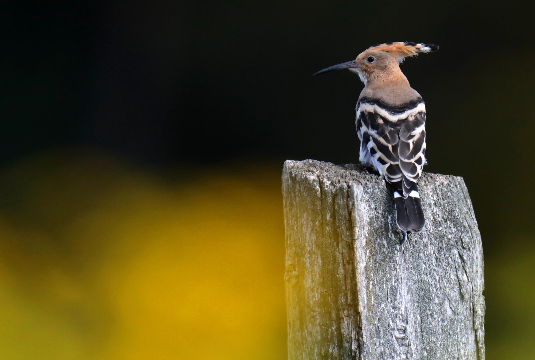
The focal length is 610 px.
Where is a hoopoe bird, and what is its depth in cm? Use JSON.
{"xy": [392, 124], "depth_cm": 70.0}
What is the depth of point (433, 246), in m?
0.534
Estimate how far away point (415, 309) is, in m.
0.514
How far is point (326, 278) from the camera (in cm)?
51.6
